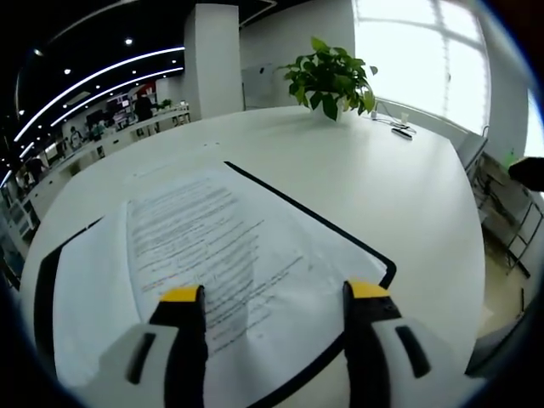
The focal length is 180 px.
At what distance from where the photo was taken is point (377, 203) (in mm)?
211

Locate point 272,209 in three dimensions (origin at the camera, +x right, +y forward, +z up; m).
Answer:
(-0.002, 0.188, -0.006)

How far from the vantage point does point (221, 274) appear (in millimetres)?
126

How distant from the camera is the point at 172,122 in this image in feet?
12.365

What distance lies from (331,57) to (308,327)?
0.762 m

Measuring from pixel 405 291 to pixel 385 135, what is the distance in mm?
627

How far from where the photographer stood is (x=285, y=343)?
82mm

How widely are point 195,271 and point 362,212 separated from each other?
0.620 ft

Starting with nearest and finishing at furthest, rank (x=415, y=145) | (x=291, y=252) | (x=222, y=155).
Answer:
(x=291, y=252) → (x=222, y=155) → (x=415, y=145)

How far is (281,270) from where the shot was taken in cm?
12.8

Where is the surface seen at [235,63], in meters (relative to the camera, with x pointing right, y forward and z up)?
(-0.588, 2.087, 2.172)

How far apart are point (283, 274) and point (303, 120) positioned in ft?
2.262

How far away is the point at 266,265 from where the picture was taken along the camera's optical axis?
0.433 feet

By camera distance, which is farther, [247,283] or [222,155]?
[222,155]

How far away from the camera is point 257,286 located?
118 millimetres

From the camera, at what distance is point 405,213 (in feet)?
0.630

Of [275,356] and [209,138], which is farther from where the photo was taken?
[209,138]
